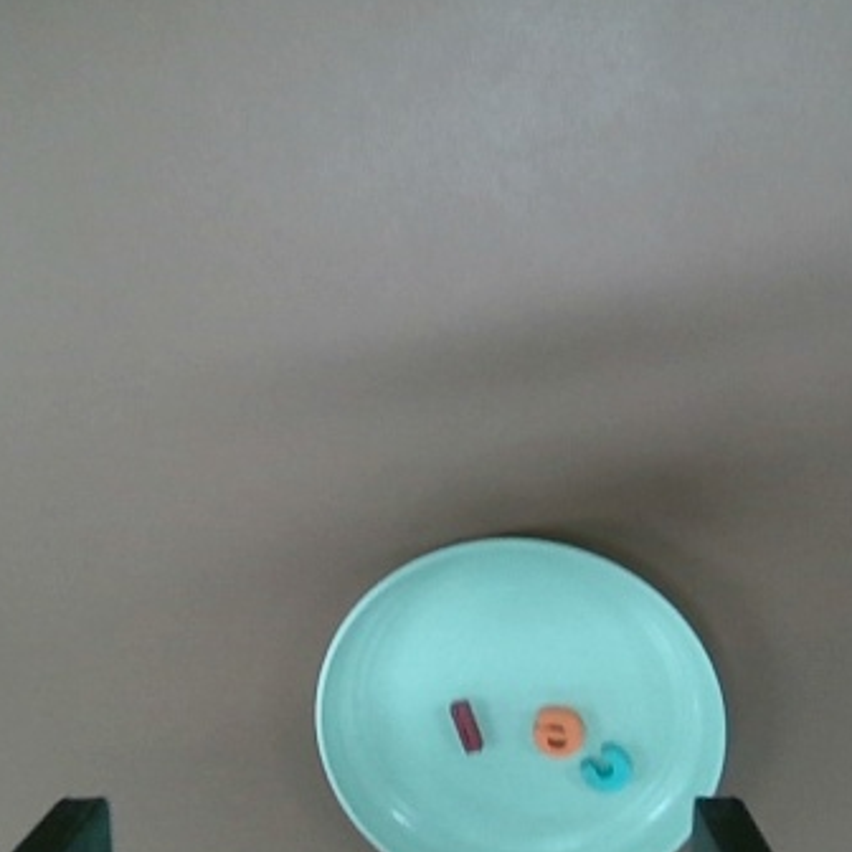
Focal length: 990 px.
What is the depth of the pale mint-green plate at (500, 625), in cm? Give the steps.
True size ≈ 19.7 cm
Opposite edges: (318, 722), (726, 722)
Apparent size = 726 − 318 = 408 px
Depth = focal length × true size ÷ apparent size = 990 × 19.7 ÷ 408 = 47.8 cm
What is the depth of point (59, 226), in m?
0.460
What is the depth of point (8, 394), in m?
0.484
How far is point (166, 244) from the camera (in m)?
0.457
